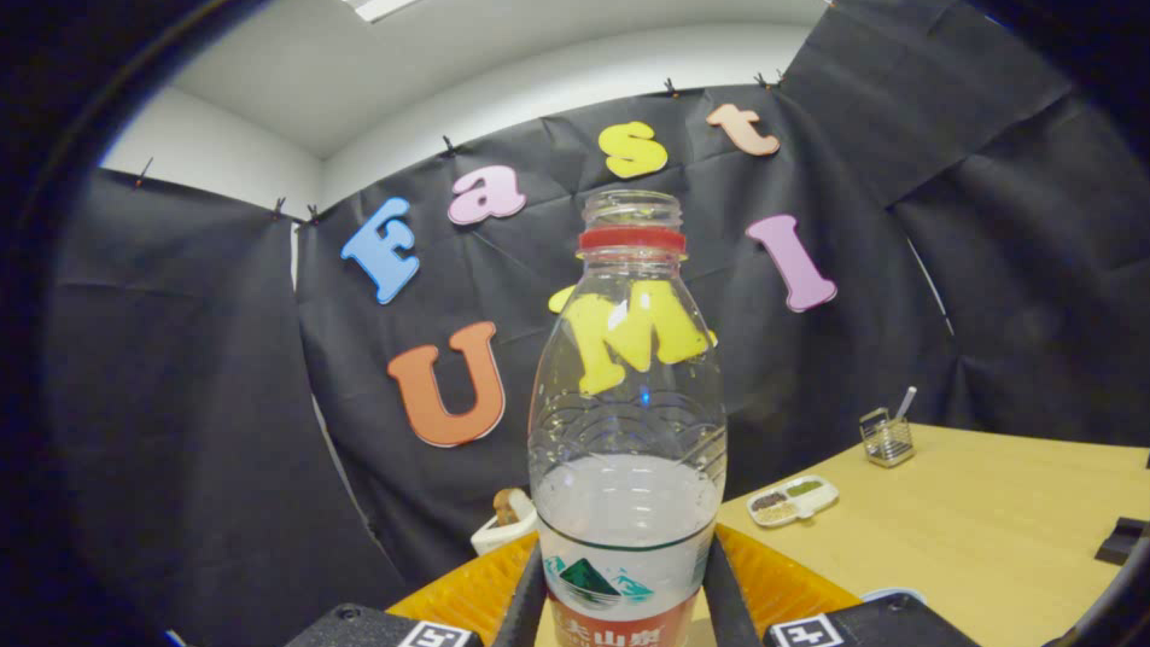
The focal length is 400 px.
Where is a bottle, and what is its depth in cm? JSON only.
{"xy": [626, 449], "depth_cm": 10.2}
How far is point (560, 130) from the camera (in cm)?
103.9
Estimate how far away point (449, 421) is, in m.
0.899
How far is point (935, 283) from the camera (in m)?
0.848
